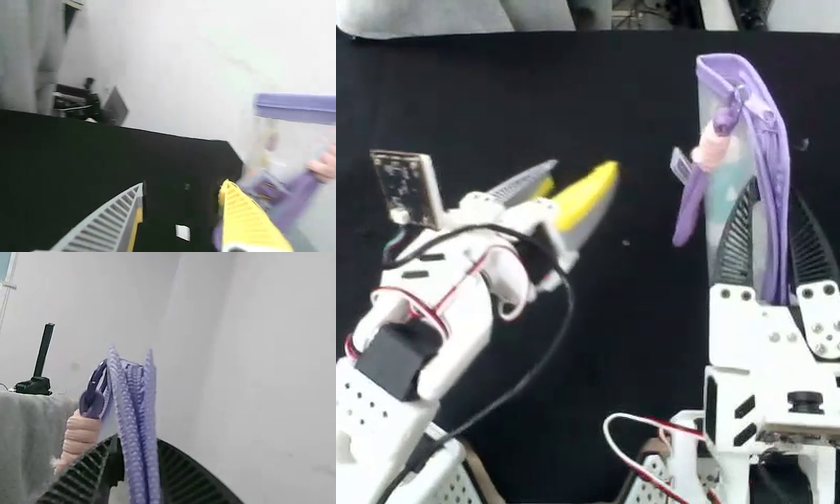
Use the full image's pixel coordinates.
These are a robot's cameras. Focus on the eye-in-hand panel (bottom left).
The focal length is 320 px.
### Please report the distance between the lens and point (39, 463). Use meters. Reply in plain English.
Point (39, 463) sits 0.611 m from the camera.

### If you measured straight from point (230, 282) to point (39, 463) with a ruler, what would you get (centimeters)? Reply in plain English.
As the crow flies, point (230, 282) to point (39, 463) is 114.7 cm.

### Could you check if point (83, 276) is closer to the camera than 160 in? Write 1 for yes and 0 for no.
1

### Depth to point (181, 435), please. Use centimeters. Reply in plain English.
The camera is separated from point (181, 435) by 150.5 cm.

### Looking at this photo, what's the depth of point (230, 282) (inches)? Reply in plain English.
The camera sees point (230, 282) at a depth of 57.0 in.

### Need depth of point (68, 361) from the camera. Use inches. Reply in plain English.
Seen from the camera, point (68, 361) lies at a depth of 72.3 in.

